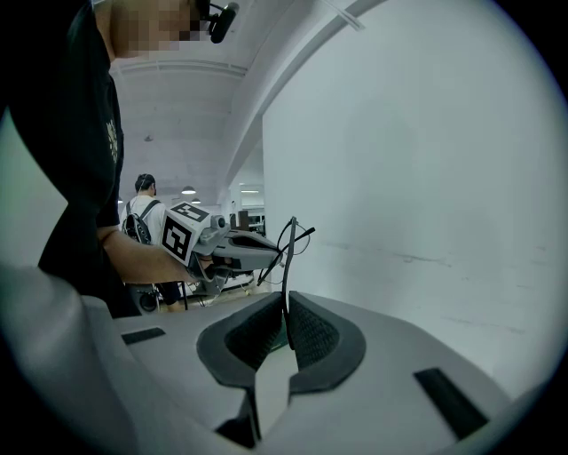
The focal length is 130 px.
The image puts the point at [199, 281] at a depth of 8 inches.
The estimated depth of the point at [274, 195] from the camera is 38 inches.
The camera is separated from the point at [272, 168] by 38 inches.
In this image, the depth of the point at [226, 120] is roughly 108 inches.
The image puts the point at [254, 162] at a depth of 158 inches.
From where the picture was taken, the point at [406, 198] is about 12 inches away.
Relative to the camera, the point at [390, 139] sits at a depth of 12 inches.
